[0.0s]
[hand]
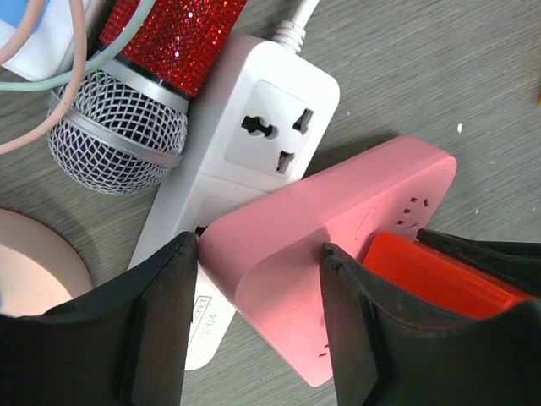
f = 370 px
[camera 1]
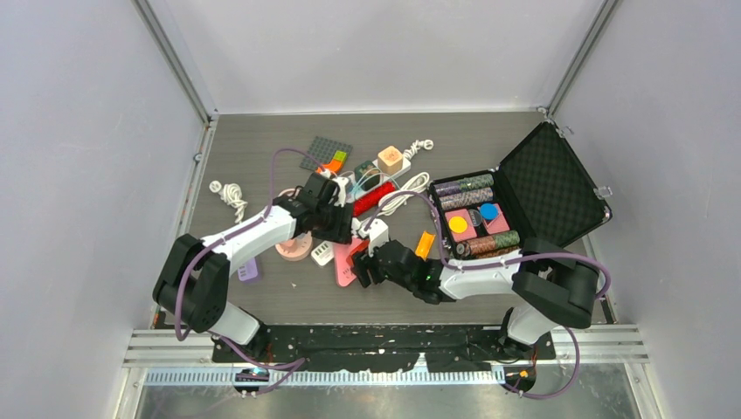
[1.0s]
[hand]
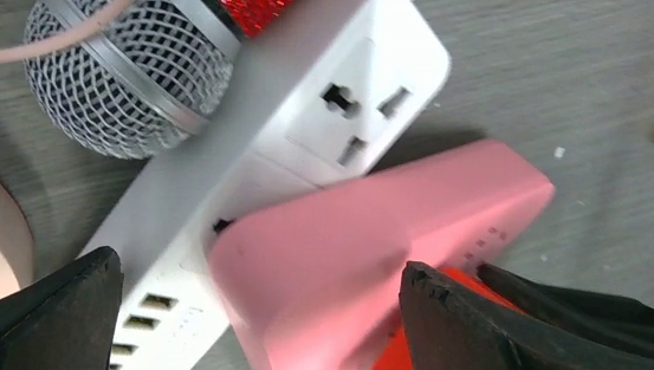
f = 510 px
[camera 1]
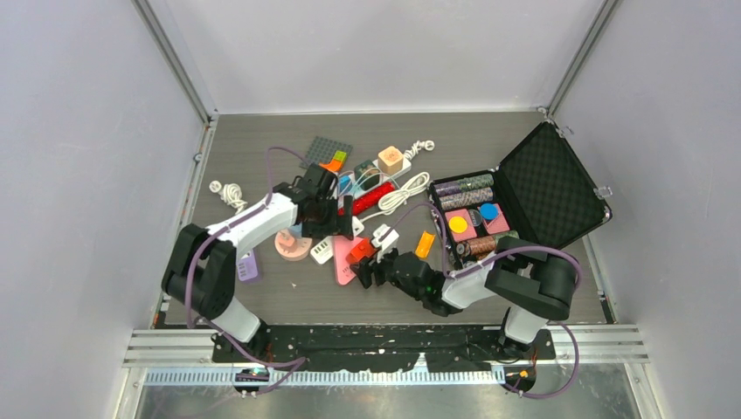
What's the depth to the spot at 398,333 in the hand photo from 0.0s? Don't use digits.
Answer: six centimetres
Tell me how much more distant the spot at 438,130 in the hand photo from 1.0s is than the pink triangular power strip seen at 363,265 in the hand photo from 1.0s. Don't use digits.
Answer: six centimetres
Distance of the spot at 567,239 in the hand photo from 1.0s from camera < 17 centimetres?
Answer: no
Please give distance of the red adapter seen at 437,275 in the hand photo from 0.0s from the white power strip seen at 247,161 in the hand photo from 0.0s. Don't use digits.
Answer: nine centimetres
